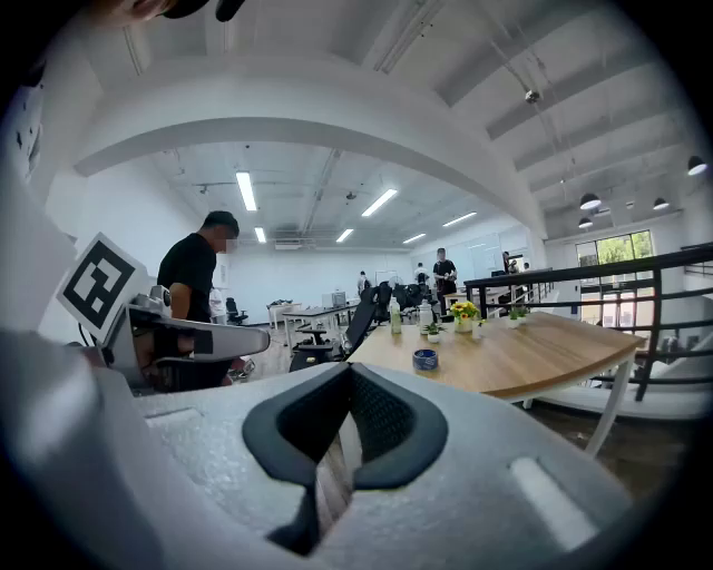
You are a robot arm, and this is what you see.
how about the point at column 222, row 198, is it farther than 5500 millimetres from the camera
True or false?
False
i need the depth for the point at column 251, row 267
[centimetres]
It's about 561.5 centimetres away.
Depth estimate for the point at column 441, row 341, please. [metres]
The depth is 0.744 metres.
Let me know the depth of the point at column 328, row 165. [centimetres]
Somewhere near 276.6 centimetres.
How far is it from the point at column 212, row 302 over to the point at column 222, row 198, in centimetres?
I get 234.0 centimetres.
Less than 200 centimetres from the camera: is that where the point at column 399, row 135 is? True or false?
True
